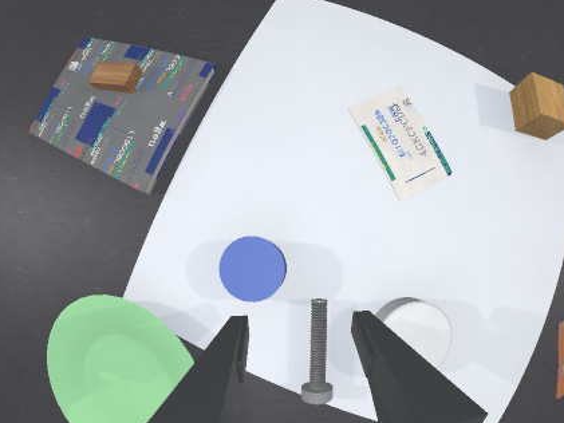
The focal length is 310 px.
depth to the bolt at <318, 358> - 7.7 inches.
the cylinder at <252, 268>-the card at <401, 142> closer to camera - The cylinder.
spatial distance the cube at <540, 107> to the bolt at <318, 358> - 10.6 inches.
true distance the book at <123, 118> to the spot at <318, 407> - 11.4 inches.
